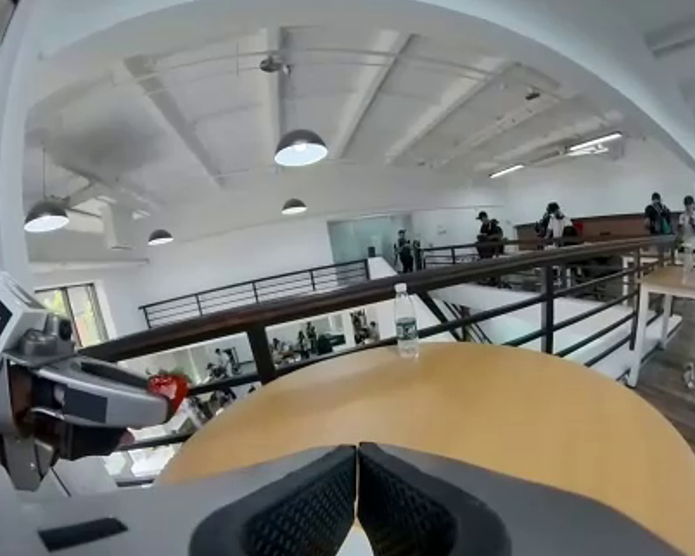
the spot at (149, 296) distance from viewpoint ... 5.24 m
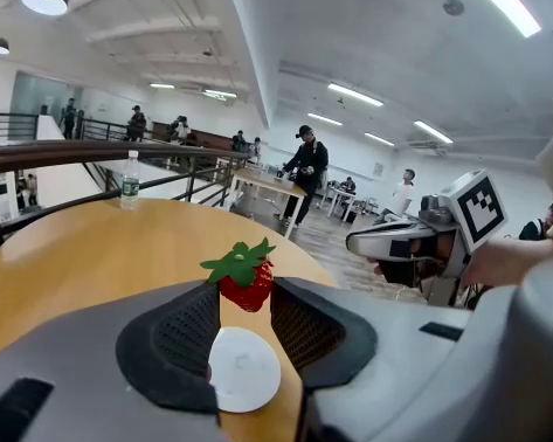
the spot at (339, 277) distance from viewpoint ... 2.36 m
